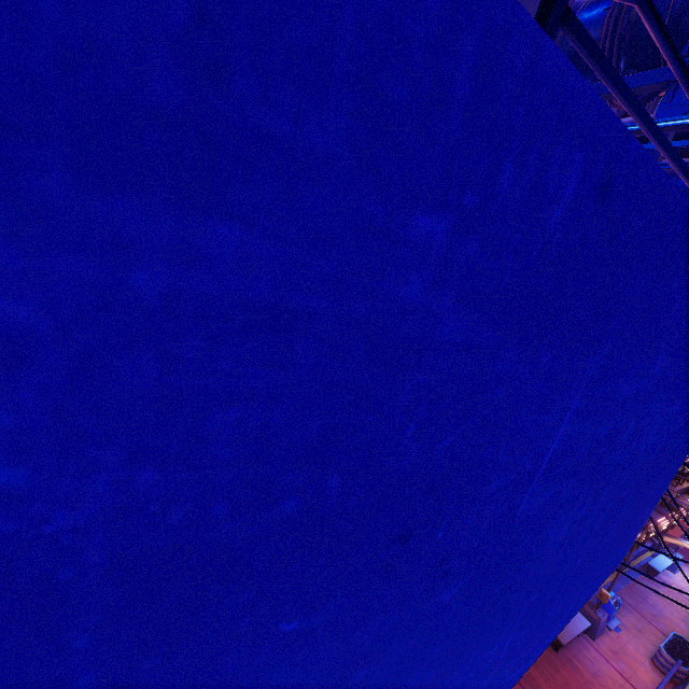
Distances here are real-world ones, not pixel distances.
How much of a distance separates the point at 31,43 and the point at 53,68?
27 millimetres

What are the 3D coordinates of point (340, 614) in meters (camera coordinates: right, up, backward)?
(-0.01, -0.97, -1.24)

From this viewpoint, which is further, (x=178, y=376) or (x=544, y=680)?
(x=544, y=680)

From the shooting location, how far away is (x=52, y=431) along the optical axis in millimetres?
585

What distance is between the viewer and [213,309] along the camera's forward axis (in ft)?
2.11

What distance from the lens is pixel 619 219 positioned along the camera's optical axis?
1191 millimetres

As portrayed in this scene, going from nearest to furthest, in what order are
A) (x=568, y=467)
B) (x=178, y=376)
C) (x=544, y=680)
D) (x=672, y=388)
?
1. (x=178, y=376)
2. (x=568, y=467)
3. (x=672, y=388)
4. (x=544, y=680)

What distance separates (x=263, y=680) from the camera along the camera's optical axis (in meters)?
1.16

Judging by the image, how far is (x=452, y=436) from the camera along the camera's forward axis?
1177 mm

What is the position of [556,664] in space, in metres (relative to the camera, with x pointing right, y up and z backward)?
(8.44, -12.78, -13.75)

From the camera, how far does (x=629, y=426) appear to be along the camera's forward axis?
6.69 ft

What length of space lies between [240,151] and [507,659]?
12.1 feet

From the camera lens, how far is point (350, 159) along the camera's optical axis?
0.67m

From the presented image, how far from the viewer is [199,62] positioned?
506mm

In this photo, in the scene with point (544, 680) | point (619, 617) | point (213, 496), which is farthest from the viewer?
point (619, 617)

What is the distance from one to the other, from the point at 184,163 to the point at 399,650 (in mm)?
2079

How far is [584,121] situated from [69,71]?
115 centimetres

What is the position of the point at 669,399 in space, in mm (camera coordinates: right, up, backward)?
(2102, -359, -2230)

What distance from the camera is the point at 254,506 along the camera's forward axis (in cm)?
86

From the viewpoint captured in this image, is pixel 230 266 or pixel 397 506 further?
pixel 397 506

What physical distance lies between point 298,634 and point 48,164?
1.42 metres

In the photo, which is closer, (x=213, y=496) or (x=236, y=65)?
(x=236, y=65)

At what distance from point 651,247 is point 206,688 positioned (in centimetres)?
219
